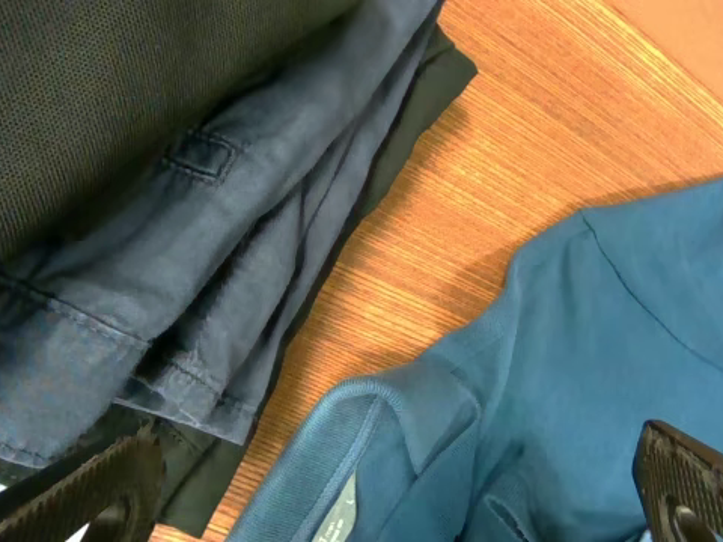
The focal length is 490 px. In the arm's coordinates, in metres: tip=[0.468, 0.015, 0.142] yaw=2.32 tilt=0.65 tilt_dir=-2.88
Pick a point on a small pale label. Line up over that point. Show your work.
Small pale label: pixel (339, 518)
Where the gripper would land: (293, 372)
Gap right in the picture: about 0.023 m
Gap up in the picture: about -0.069 m
Picture right, in the arm's axes = (cos(yaw), sin(yaw)) = (cos(2.32), sin(2.32)) = (-0.681, 0.732)
Picture up, in the arm's axes = (-sin(yaw), cos(yaw)) = (-0.732, -0.681)
Move = gap right * picture right + gap up * picture up = 0.023 * (-0.681, 0.732) + (-0.069) * (-0.732, -0.681) = (0.035, 0.064) m
Goal = tip + move = (0.468, 0.015) + (0.035, 0.064) = (0.503, 0.079) m
Length of the move = sqrt(0.035^2 + 0.064^2) = 0.073 m
Already lined up (within 0.02 m)? 0.073 >= 0.02, so no
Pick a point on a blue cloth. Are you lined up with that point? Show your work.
Blue cloth: pixel (661, 318)
Where the gripper would land: (293, 372)
Gap right in the picture: about 0.231 m
Gap up in the picture: about 0.030 m
Picture right, in the arm's axes = (cos(yaw), sin(yaw)) = (cos(2.32), sin(2.32)) = (-0.681, 0.732)
Picture up, in the arm's axes = (-sin(yaw), cos(yaw)) = (-0.732, -0.681)
Move = gap right * picture right + gap up * picture up = 0.231 * (-0.681, 0.732) + 0.030 * (-0.732, -0.681) = (-0.179, 0.149) m
Goal = tip + move = (0.468, 0.015) + (-0.179, 0.149) = (0.289, 0.164) m
Length of the move = sqrt((-0.179)^2 + 0.149^2) = 0.233 m
Lined up (within 0.02 m)? 0.233 >= 0.02, so no
